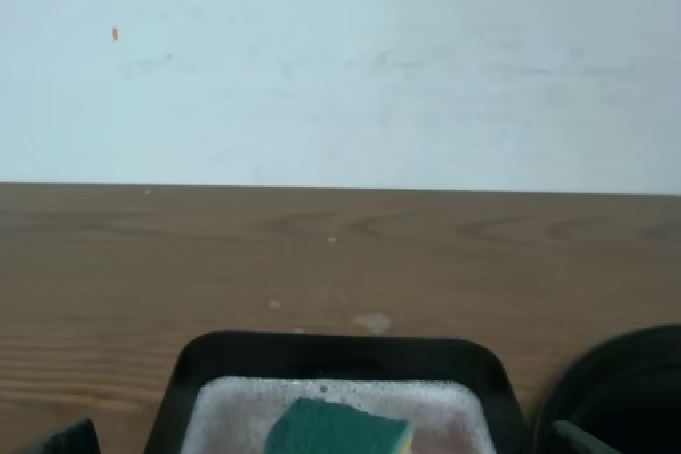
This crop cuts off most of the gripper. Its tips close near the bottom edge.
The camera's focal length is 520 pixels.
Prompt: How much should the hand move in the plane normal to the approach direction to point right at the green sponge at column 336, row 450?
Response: 8 millimeters to the right, 122 millimeters down

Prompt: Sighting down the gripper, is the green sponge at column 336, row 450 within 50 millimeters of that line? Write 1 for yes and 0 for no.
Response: 0

